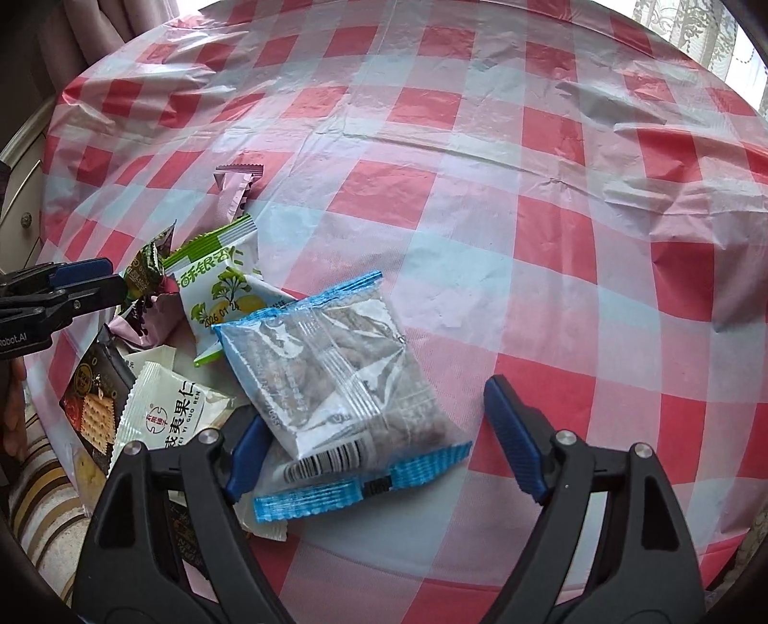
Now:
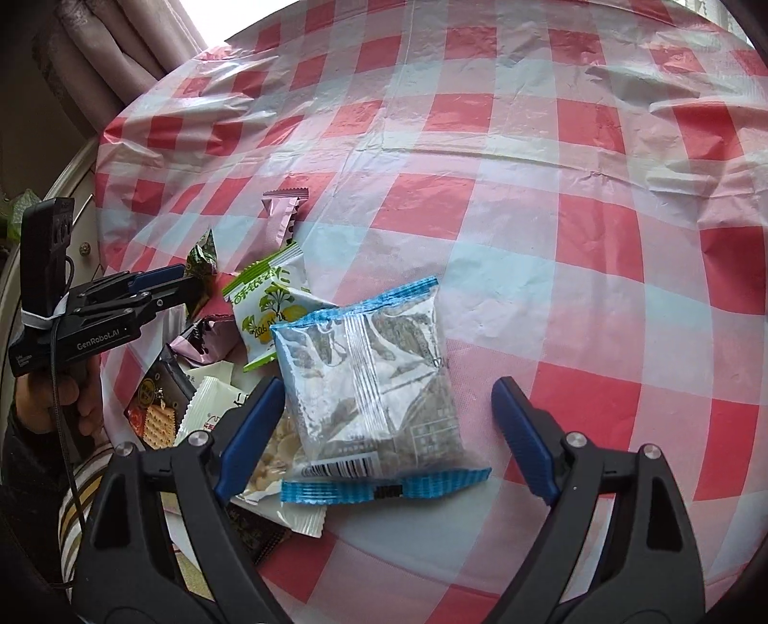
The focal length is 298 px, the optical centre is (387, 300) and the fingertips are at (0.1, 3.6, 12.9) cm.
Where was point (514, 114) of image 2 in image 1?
[480, 115]
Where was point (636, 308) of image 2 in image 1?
[590, 307]
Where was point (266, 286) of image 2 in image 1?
[220, 271]
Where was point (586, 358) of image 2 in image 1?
[544, 351]
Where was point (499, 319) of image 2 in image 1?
[459, 310]
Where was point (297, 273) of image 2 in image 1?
[250, 253]
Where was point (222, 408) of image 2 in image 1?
[166, 399]
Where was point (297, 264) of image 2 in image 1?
[251, 243]
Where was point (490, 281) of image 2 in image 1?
[450, 272]
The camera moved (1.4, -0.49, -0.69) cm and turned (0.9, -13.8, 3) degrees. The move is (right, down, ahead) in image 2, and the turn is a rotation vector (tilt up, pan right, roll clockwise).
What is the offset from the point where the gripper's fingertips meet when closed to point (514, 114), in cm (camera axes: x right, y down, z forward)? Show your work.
Match in image 1: (480, 115)
Lens distortion: too large to triangulate
Depth ≈ 19.5 cm
Right of the camera ≈ 10.5 cm
Down from the camera ≈ -15.5 cm
Offset = (right, down, depth) − fingertips = (10.5, -15.5, 19.5) − (0.1, 3.6, 12.9) = (10.4, -19.1, 6.6) cm
Between the fingers? no
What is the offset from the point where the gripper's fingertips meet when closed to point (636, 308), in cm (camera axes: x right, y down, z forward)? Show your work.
Match in image 1: (590, 307)
Lens distortion: too large to triangulate
Depth ≈ 11.4 cm
Right of the camera ≈ 12.9 cm
Down from the camera ≈ 0.5 cm
Offset = (right, down, depth) − fingertips = (12.9, 0.5, 11.4) − (0.1, 3.6, 12.9) = (12.8, -3.1, -1.5) cm
Between the fingers? no
